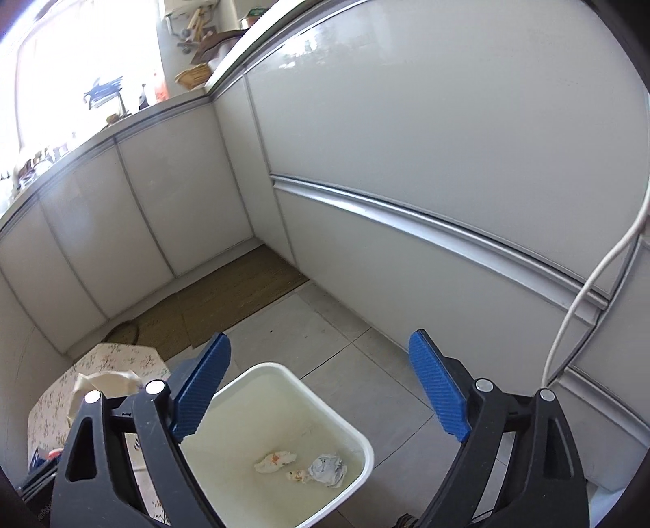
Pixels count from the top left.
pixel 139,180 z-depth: 698 mm
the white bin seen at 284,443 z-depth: 426 mm
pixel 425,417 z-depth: 436 mm
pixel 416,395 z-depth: 484 mm
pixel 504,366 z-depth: 266 mm
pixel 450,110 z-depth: 189 mm
